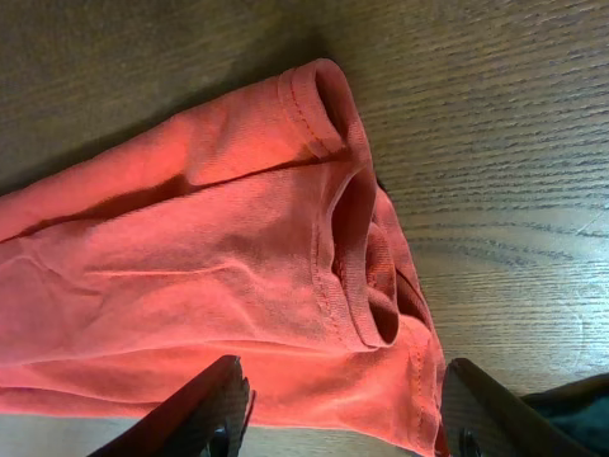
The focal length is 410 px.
- Does the cloth at (x=207, y=246) lie closer than 0.05m to the tips of the claw?
= No
